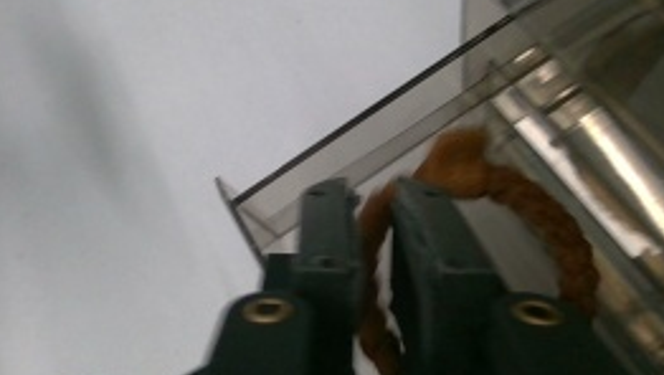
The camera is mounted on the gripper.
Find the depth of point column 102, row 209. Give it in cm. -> Roughly 19.5 centimeters from the viewpoint.
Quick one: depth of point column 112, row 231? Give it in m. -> Somewhere near 0.191 meters.
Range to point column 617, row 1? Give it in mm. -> Around 81 millimeters.
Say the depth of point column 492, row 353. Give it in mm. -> Approximately 66 millimeters.
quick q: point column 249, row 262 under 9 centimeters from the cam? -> Nope
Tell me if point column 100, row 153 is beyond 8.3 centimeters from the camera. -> Yep
